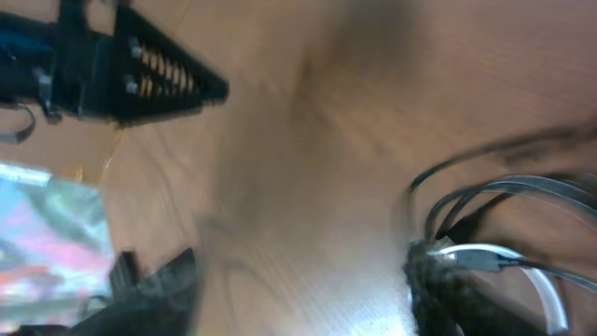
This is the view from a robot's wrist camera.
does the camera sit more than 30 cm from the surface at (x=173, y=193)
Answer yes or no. yes
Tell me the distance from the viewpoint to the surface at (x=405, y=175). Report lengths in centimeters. The camera is 25.8 cm from the surface at (x=405, y=175).
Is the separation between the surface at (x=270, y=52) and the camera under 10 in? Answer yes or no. no
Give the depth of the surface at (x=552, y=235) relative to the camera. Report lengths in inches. Approximately 7.3 in.
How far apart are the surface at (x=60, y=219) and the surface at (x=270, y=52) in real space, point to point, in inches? Roughly 30.9 in in a straight line.
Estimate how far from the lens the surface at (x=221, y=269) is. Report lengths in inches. Looks like 15.2 in.
